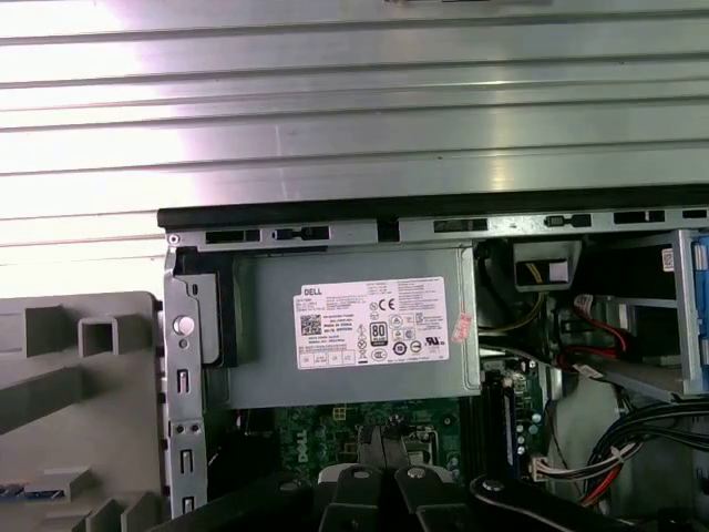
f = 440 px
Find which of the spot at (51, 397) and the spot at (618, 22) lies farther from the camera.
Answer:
The spot at (618, 22)
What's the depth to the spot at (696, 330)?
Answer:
8.7 inches
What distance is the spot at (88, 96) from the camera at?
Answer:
15.0 inches
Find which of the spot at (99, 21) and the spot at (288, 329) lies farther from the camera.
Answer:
The spot at (99, 21)
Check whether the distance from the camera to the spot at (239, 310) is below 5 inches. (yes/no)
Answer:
No
